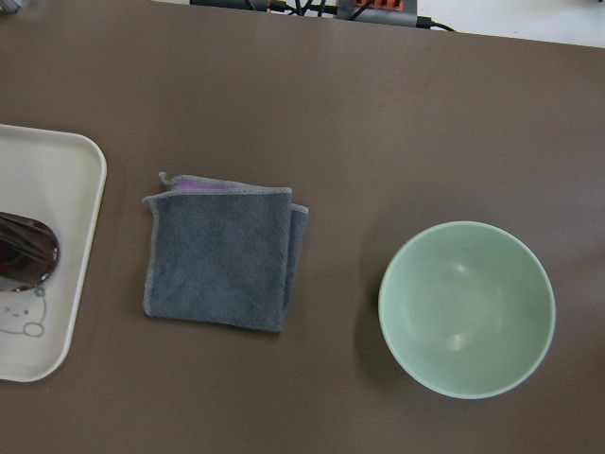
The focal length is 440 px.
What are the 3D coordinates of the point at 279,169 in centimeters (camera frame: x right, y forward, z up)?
(-2.2, 40.3, 5.1)

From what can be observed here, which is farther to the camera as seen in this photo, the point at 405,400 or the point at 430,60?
the point at 430,60

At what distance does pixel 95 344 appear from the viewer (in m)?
0.381

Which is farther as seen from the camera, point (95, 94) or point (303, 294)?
point (95, 94)

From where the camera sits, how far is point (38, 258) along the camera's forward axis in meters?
0.369

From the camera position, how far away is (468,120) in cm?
41.0

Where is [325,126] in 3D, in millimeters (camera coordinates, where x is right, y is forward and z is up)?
(21, 409, 93)

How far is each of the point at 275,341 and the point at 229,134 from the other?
0.193 m

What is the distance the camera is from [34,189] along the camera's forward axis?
0.399 meters

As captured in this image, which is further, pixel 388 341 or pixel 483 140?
pixel 483 140

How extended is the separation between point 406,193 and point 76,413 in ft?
1.136

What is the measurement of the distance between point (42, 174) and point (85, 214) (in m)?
0.057

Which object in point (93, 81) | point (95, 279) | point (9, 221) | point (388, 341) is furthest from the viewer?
point (93, 81)

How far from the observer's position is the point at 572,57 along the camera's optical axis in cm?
41.9

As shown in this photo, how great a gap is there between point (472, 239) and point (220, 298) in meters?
0.215

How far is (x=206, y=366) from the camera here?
1.241 ft

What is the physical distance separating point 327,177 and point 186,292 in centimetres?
16.2

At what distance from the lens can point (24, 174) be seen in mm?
401

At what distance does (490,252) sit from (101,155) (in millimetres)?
348

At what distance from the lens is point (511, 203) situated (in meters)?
0.399

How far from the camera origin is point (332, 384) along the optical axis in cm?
37.6

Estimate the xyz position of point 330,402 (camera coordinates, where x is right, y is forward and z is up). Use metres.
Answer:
(0.023, 0.374, -0.151)

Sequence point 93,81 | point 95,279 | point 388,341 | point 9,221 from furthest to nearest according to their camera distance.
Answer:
1. point 93,81
2. point 95,279
3. point 9,221
4. point 388,341
